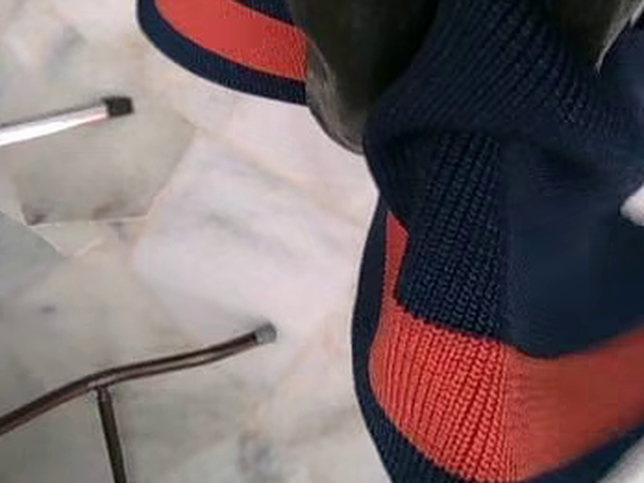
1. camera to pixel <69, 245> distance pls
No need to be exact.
1.10 m
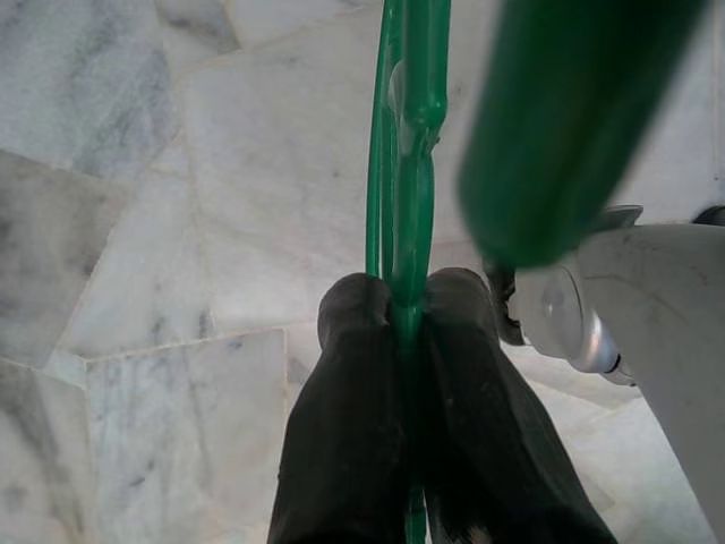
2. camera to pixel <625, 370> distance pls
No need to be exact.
0.29 m
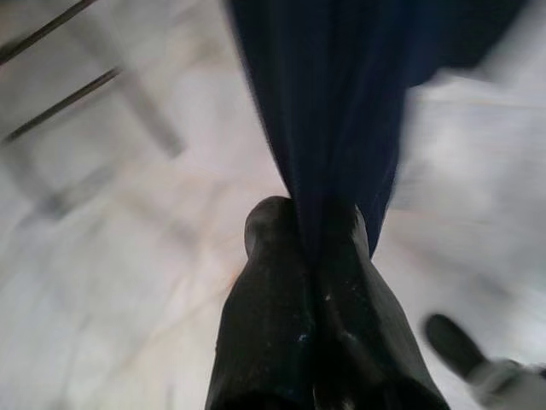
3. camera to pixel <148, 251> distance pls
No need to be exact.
0.86 m
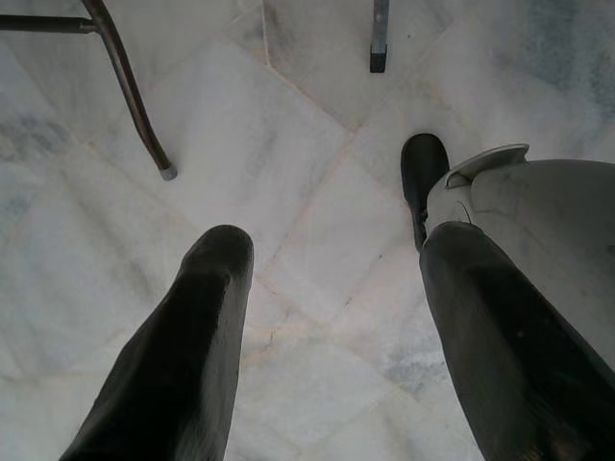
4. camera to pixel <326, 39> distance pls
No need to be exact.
0.56 m
